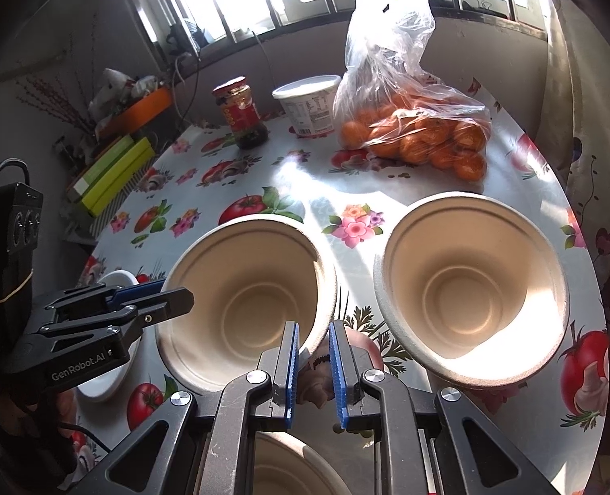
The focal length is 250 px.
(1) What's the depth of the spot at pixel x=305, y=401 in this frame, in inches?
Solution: Close to 5.7 inches.
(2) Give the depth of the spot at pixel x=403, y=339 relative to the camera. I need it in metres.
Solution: The camera is 0.104 metres from the spot at pixel x=403, y=339.
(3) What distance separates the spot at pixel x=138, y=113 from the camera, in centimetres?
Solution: About 53.5 centimetres from the camera.
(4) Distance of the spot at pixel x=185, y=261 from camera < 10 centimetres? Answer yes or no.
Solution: No
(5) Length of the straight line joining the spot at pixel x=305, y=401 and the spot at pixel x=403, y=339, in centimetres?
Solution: About 8.6 centimetres apart.
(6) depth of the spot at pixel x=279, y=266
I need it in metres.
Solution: Around 0.188 metres.
